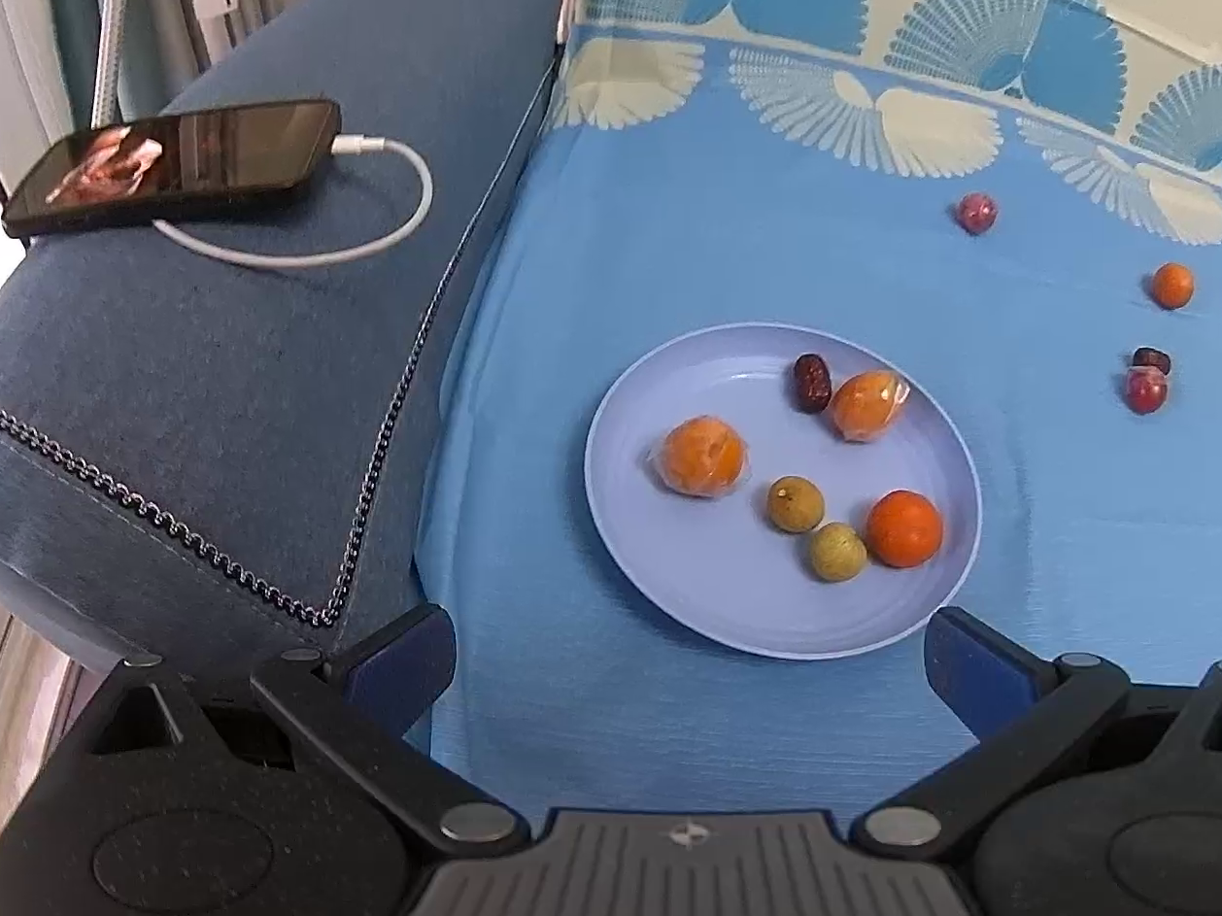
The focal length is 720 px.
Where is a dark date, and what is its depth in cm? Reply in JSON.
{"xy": [811, 382], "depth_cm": 38.5}
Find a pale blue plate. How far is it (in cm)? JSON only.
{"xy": [717, 605], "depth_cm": 31.6}
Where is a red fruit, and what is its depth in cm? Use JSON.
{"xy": [976, 212], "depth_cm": 50.8}
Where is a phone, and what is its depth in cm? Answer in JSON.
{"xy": [173, 165], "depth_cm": 22.4}
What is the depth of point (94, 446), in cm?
16.9
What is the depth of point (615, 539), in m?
0.313
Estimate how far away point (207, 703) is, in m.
0.076
